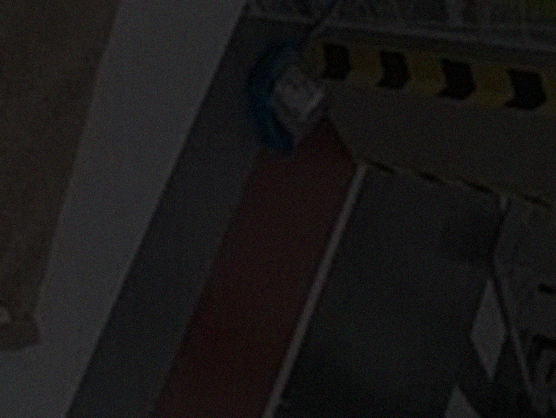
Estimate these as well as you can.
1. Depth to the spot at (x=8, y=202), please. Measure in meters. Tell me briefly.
About 0.35 meters from the camera.
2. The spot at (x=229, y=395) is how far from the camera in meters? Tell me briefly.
About 2.62 meters.
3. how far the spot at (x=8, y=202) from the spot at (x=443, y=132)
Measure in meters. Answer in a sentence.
The distance is about 2.36 meters.
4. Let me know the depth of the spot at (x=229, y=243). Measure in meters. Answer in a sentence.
It's 2.35 meters away.
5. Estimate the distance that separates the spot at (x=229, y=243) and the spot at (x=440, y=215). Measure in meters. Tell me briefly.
Straight line: 2.61 meters.
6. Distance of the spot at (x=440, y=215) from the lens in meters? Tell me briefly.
4.72 meters.
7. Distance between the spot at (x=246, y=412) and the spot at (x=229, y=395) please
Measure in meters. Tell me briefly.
Best guess: 0.22 meters.
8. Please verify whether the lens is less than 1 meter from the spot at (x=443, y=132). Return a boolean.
False
